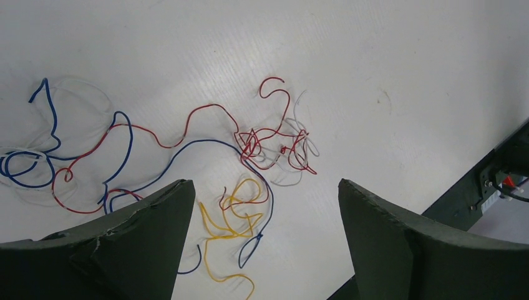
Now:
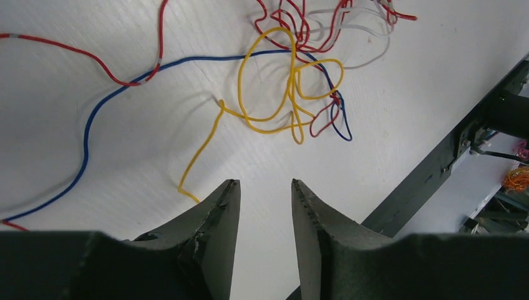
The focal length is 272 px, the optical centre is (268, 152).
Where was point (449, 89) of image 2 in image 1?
[455, 136]
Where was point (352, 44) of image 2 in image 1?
[367, 104]
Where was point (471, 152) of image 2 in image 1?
[502, 197]
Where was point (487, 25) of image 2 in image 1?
[478, 91]
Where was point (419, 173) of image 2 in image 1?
[443, 206]
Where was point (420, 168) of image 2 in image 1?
[443, 201]
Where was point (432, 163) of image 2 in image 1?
[456, 199]
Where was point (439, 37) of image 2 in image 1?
[434, 99]
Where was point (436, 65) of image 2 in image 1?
[437, 118]
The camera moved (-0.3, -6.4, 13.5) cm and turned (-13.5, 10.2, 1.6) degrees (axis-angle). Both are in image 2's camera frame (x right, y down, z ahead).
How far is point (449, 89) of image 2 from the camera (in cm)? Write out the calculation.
In image 1: (455, 136)
Lens distortion: small
With the camera's turn undone = (455, 136) rotated by (13.5, -10.2, -1.6) degrees = (395, 70)
Disparity in x = 395 − 449 = -54 px
Pixels from centre = 395 − 268 = 127 px
Depth = (focal length × move right − pixels from centre × move ahead) ÷ disparity = (272 × (-0.3) − 127 × 13.5) ÷ (-54) = (-81.6 − 1714.5) ÷ (-54) = -1796.1 ÷ (-54) = 33.3 cm
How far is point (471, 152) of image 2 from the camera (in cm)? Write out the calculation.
In image 1: (502, 197)
Lens distortion: small
With the camera's turn undone = (502, 197) rotated by (13.5, -10.2, -1.6) degrees = (427, 126)
Disparity in x = 427 − 471 = -44 px
Pixels from centre = 427 − 268 = 159 px
Depth = (focal length × move right − pixels from centre × move ahead) ÷ disparity = (272 × (-0.3) − 159 × 13.5) ÷ (-44) = (-81.6 − 2146.5) ÷ (-44) = -2228.1 ÷ (-44) = 50.6 cm
